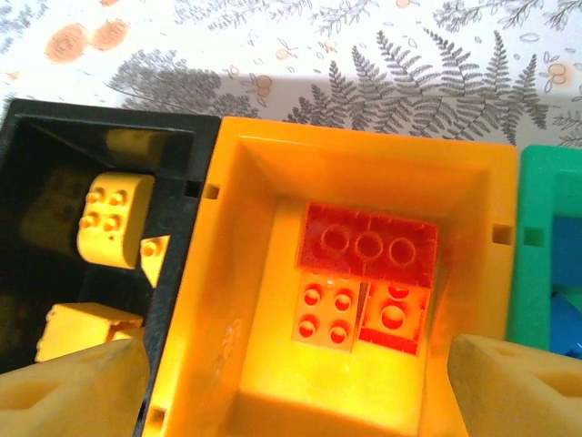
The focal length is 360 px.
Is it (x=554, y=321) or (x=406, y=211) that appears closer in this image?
(x=554, y=321)

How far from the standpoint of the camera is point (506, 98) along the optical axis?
0.699 ft

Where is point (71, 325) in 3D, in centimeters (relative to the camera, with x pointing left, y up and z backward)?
(12.4, -6.0, -19.6)

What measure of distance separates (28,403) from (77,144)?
0.17 metres

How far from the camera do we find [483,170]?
0.13 metres

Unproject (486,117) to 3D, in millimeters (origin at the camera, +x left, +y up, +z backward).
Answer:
(-116, 61, -213)

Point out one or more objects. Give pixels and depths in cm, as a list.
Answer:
- green bin (538, 247): 12.1 cm
- yellow-orange bin (238, 274): 17.3 cm

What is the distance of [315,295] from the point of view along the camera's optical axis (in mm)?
184

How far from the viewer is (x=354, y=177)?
0.16m

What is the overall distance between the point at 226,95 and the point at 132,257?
127mm

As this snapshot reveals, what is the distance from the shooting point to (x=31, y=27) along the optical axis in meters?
0.30

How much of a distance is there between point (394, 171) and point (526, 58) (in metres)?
0.14

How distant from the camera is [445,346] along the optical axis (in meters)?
0.15

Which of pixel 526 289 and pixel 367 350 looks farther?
pixel 367 350

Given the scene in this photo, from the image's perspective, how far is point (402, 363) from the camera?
18.9cm

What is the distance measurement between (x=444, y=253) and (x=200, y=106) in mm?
188

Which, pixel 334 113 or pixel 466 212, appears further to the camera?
pixel 334 113

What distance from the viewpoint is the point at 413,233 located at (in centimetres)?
16.6
